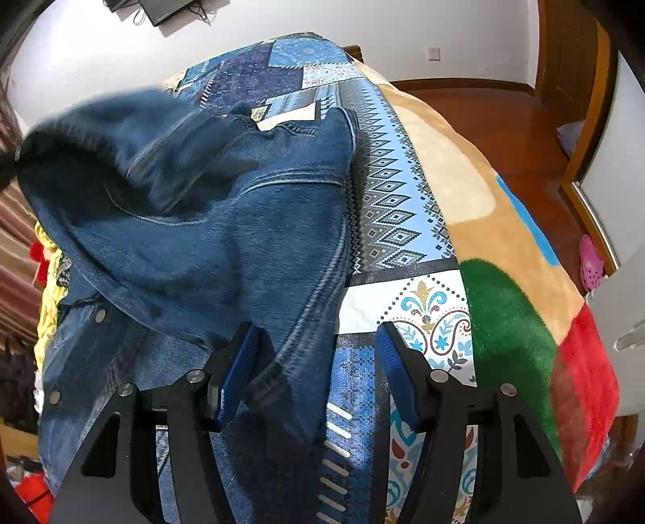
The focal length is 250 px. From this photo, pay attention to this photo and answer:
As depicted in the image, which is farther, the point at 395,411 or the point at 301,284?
the point at 301,284

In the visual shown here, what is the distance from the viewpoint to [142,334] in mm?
148

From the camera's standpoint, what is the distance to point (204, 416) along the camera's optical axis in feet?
0.198

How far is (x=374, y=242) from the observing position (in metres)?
0.144

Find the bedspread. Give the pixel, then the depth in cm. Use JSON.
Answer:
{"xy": [387, 194], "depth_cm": 15.8}

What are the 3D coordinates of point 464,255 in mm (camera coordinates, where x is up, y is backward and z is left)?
(6, -123, -86)

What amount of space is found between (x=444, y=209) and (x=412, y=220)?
26mm

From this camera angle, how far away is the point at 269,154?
0.740ft

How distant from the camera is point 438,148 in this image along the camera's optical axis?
6.98 inches

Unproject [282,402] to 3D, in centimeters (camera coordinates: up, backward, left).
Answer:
(-6.6, -10.6, 1.5)

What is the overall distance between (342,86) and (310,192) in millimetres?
310

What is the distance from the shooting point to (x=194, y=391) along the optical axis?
65 millimetres

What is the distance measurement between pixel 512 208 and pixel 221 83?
0.569 m

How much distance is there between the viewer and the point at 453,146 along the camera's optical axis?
17.8 centimetres

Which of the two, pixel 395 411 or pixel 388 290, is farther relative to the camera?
pixel 388 290

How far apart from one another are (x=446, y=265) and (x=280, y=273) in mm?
91

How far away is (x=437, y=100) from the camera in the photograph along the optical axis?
108.9cm
